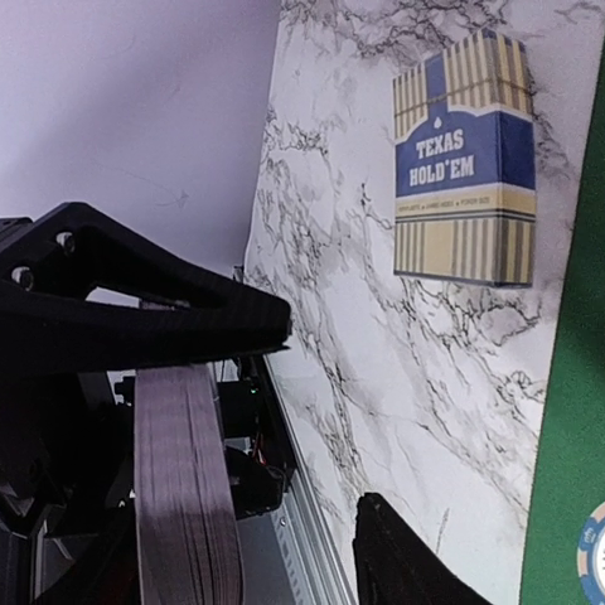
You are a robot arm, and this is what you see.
- Looking at this frame, should the TCP go left to align with the box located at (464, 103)? Answer in JSON.
- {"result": false}
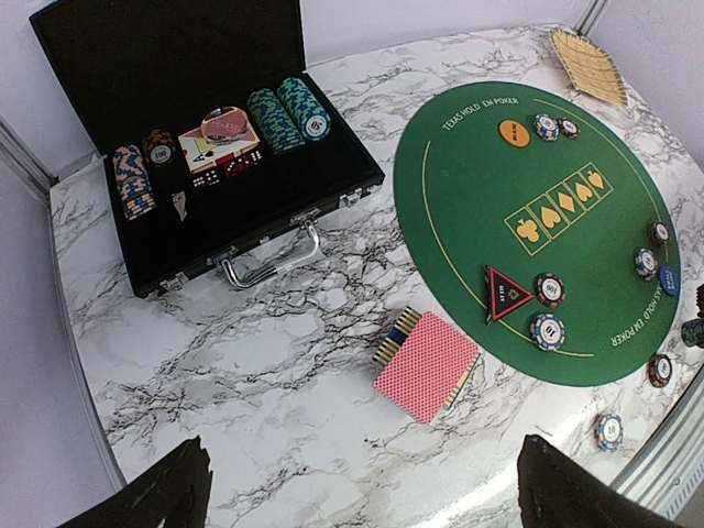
- Looking at this frame, should the TCP go left to align with the red-black triangle marker? Answer in JSON.
- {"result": false}
